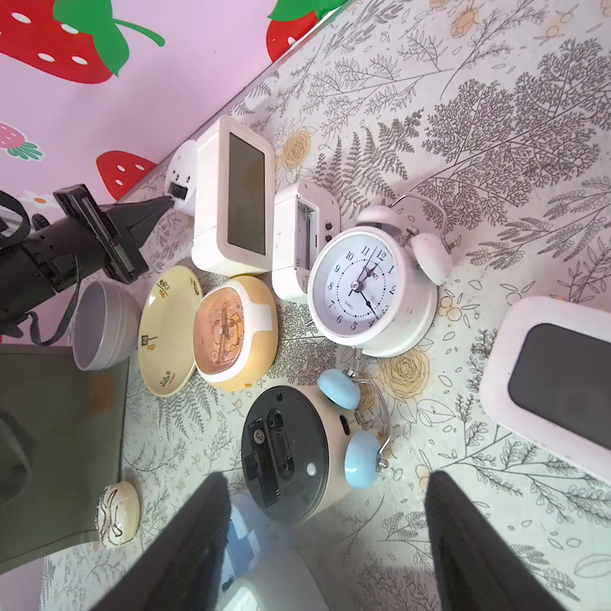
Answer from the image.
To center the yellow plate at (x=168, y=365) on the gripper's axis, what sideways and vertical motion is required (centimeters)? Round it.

21 centimetres left, 18 centimetres down.

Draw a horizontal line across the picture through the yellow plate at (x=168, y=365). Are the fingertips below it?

Yes.

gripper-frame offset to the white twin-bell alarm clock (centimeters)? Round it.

3 centimetres right, 0 centimetres up, 15 centimetres forward.

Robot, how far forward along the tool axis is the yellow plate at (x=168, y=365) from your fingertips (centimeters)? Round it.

Around 30 centimetres.

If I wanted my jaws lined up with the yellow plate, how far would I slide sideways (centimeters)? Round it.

21 centimetres left.

